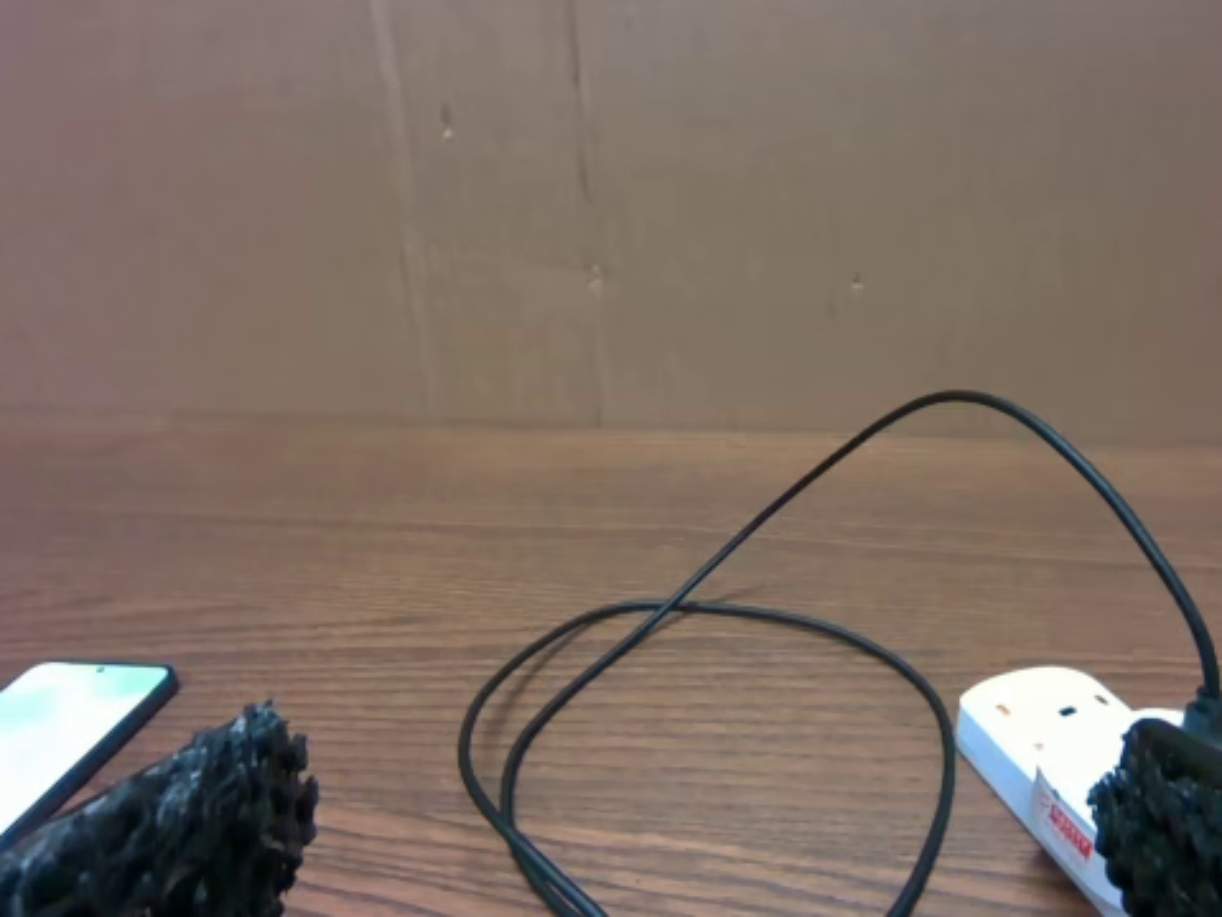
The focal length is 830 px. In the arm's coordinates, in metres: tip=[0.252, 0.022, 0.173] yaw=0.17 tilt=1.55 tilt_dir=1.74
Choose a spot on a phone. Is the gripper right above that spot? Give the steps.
Phone: pixel (3, 767)
Going straight down, the gripper lands: below the image
Gap right in the image ~ -0.294 m
Gap up in the image ~ 0.170 m
Image right, in the arm's axes = (cos(yaw), sin(yaw)) = (cos(0.17), sin(0.17)) = (0.986, 0.169)
Image up, in the arm's axes = (-sin(yaw), cos(yaw)) = (-0.169, 0.986)
Move = gap right * image right + gap up * image up = -0.294 * (0.986, 0.169) + 0.170 * (-0.169, 0.986) = (-0.319, 0.118) m
Goal = tip + move = (0.252, 0.022) + (-0.319, 0.118) = (-0.067, 0.140) m
Distance to move = sqrt((-0.319)**2 + 0.118**2) = 0.340 m
Lined up (within 0.02 m)? 0.340 >= 0.02, so no
